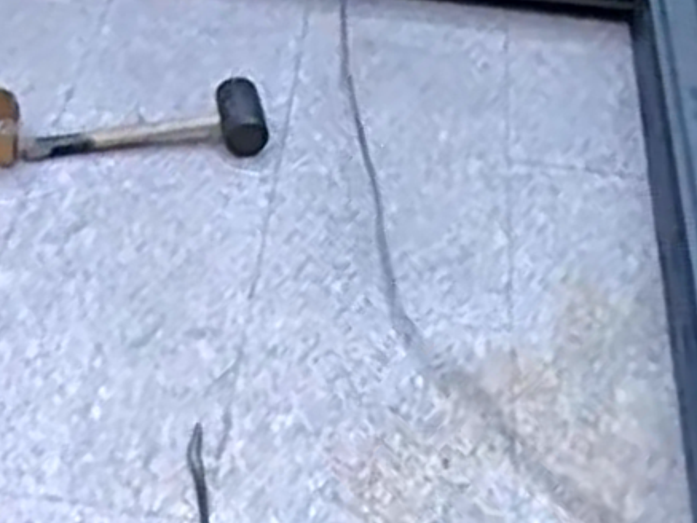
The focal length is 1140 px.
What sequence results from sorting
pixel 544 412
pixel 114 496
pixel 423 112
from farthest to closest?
pixel 423 112 > pixel 544 412 > pixel 114 496

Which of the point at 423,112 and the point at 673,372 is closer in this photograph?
the point at 673,372

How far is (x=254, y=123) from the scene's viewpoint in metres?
1.444

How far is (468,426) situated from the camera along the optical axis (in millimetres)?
1204

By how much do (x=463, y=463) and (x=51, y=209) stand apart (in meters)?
0.578

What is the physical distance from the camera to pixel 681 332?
132.0 centimetres

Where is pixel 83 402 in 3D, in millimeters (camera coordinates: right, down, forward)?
(-277, 148, 1177)

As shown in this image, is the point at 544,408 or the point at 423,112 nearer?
the point at 544,408

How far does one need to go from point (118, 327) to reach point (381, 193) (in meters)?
0.383

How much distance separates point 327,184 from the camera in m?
1.443

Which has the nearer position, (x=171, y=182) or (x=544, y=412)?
(x=544, y=412)

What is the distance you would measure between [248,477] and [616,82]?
2.792 feet

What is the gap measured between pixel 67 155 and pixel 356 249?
0.389 m

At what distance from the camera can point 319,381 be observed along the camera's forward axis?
48.26 inches

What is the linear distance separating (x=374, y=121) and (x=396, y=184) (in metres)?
0.121

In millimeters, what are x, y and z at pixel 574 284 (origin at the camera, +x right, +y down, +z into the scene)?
(269, 28, 1370)

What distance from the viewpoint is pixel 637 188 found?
58.92 inches

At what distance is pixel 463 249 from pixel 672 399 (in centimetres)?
29.8

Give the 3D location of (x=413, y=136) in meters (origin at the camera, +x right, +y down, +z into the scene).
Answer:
(0.087, -0.166, 1.520)

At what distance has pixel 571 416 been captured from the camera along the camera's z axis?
1233mm

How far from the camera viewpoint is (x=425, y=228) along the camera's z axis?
4.624 ft

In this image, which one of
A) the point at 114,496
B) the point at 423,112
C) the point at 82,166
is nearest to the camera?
the point at 114,496

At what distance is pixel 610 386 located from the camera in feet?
4.170
